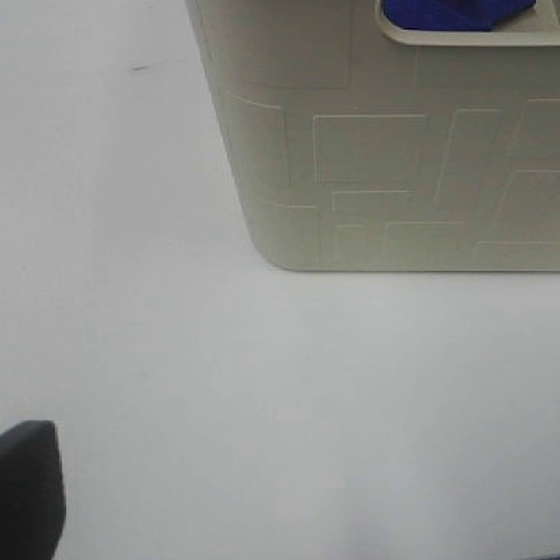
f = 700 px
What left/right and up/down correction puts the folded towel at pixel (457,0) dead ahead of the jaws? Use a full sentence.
Depth aside, aligning with the folded towel at pixel (457,0) needs a move of 0.099 meters right and 0.079 meters up.
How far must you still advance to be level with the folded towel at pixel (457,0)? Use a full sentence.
The gripper's remaining advance to be level with the folded towel at pixel (457,0) is 0.411 meters.
